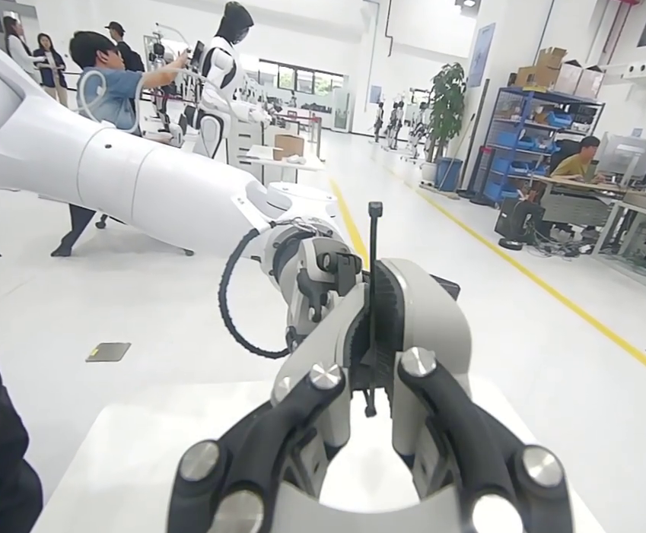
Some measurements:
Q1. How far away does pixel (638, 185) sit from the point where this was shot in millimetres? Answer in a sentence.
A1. The estimated depth of pixel (638, 185) from the camera is 3236mm.

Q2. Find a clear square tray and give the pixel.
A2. There isn't a clear square tray in this view.

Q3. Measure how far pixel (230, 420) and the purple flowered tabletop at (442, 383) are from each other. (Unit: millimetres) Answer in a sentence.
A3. I don't see any purple flowered tabletop in this image.

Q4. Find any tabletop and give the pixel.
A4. (69, 513)

